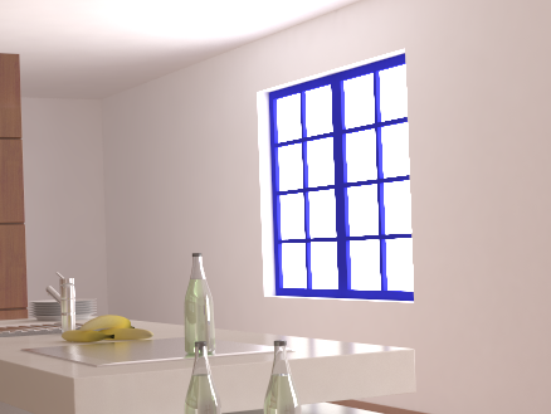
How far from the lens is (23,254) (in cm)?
519

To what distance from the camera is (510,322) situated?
18.5 feet

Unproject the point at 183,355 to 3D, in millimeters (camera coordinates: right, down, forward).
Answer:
(-209, 336, 2504)

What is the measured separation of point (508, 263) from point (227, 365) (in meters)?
3.55

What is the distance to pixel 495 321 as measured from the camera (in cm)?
573

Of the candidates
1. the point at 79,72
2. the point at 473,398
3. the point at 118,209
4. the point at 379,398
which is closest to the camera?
the point at 473,398

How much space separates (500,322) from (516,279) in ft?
0.83

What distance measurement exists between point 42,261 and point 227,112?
9.25 feet

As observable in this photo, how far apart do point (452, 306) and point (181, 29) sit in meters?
2.65

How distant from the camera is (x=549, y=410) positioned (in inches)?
213

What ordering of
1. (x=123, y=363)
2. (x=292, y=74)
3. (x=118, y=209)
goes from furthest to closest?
(x=118, y=209) > (x=292, y=74) > (x=123, y=363)

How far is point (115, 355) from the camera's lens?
255 cm

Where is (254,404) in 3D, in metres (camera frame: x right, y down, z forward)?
(-0.04, 0.42, 2.35)

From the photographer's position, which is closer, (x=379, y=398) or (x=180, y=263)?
(x=379, y=398)

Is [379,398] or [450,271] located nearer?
[450,271]

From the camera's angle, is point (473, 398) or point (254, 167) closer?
point (473, 398)

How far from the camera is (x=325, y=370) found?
7.99 feet

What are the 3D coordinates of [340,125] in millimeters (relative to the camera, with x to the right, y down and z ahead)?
(406, -515, 7118)

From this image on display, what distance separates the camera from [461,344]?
596cm

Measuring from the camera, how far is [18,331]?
3679 millimetres

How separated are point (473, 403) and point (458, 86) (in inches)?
65.6

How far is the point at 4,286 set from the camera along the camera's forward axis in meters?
5.13

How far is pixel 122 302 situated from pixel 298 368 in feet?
25.6
